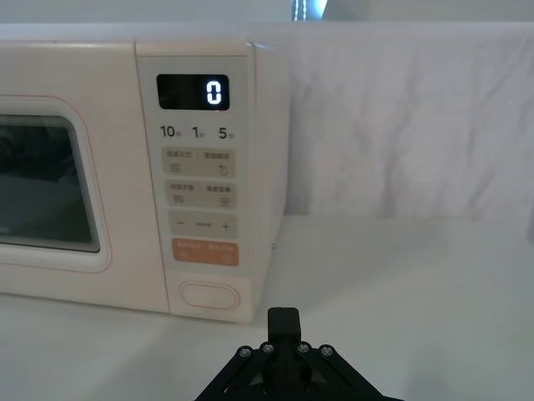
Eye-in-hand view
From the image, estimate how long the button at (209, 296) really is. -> approx. 0.058 m
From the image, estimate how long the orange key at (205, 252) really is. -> approx. 0.058 m
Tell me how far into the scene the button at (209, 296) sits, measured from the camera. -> approx. 0.310 m
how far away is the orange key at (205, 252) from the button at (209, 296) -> approx. 0.050 m
